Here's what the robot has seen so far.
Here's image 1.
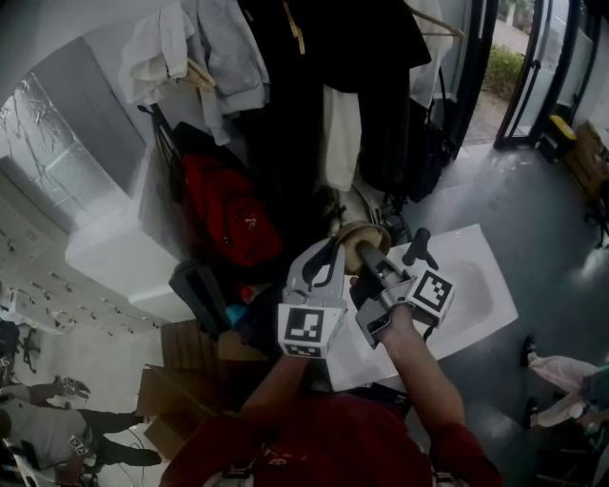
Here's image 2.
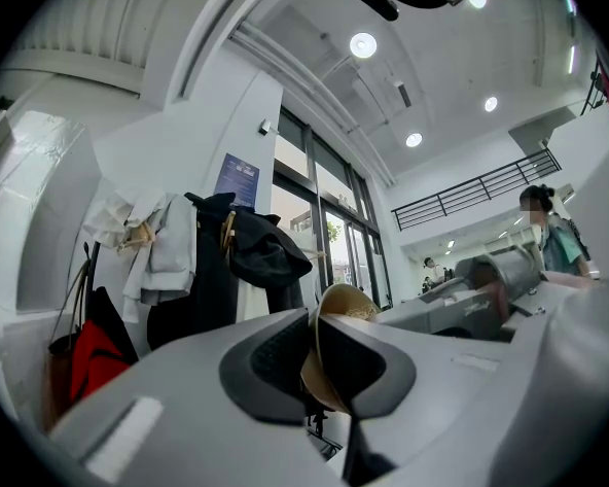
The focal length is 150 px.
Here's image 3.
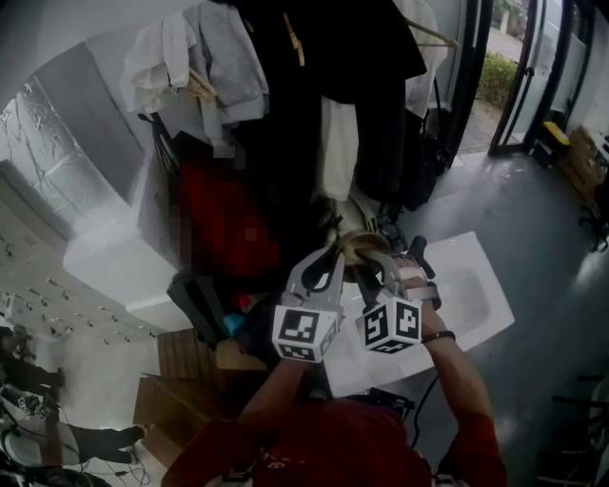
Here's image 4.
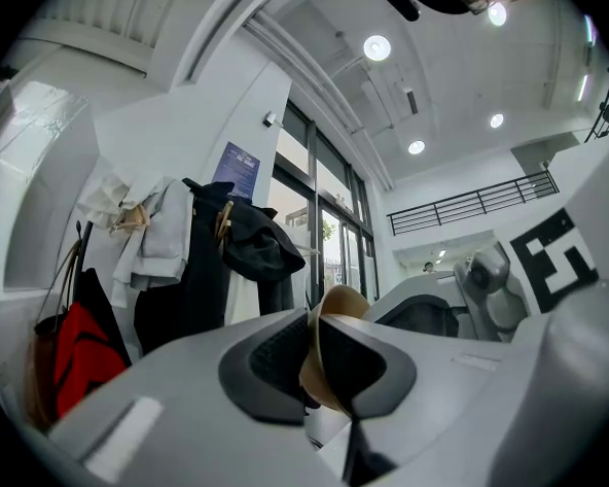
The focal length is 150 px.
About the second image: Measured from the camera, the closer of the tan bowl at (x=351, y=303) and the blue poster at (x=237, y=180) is the tan bowl.
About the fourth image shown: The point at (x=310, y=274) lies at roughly 1.98m from the camera.
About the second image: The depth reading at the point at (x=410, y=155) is 4.45m.
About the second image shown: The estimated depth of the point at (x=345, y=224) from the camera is 3.00m.
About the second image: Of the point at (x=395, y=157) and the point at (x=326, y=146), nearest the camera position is the point at (x=326, y=146).
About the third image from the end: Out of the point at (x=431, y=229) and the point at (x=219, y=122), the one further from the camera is the point at (x=431, y=229).
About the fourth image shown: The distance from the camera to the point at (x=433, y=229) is 4.22m.
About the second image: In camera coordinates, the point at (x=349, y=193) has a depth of 3.74m.
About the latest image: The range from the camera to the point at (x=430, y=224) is 4.32m.
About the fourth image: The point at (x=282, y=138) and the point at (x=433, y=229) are 5.23m apart.
